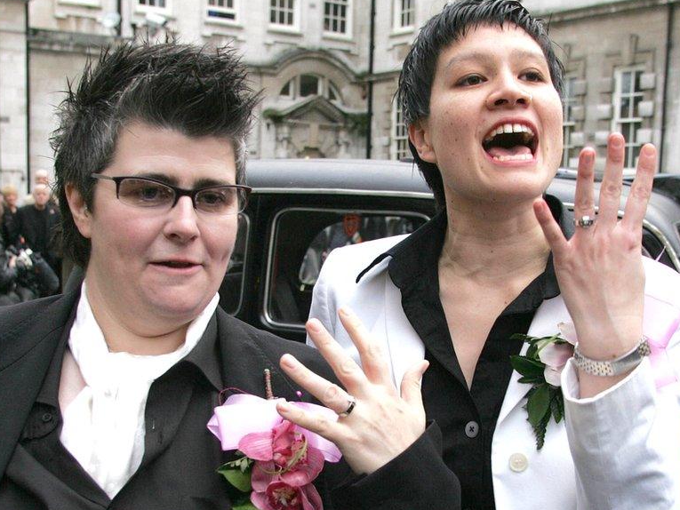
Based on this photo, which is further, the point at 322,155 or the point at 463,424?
the point at 322,155

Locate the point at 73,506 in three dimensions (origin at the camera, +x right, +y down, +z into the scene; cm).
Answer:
(-52, 49, 155)

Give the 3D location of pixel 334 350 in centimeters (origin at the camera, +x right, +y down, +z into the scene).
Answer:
(-1, 18, 150)

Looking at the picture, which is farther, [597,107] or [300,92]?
[300,92]

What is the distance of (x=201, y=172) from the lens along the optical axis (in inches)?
67.0

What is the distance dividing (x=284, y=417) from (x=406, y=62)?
3.95 ft

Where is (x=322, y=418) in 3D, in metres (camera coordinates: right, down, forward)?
(-0.03, 0.30, 1.46)

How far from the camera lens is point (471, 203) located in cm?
204

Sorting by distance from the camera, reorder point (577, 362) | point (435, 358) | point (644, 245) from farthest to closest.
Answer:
point (644, 245) → point (435, 358) → point (577, 362)

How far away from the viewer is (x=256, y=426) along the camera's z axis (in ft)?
5.16

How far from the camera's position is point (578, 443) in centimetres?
156

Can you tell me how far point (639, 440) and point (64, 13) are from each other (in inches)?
933

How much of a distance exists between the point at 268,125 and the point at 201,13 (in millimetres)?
3930

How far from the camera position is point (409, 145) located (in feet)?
7.49

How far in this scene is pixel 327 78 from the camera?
88.6ft

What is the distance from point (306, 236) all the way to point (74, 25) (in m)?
20.8

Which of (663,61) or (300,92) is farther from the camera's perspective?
(300,92)

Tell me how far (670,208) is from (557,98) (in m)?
1.87

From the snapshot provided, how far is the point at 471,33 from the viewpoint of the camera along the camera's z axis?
2055 mm

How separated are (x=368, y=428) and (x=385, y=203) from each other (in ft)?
8.38

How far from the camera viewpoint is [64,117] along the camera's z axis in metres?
1.89

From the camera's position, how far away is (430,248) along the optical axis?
2.20m

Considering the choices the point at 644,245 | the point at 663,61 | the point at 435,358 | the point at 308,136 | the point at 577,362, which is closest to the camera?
the point at 577,362
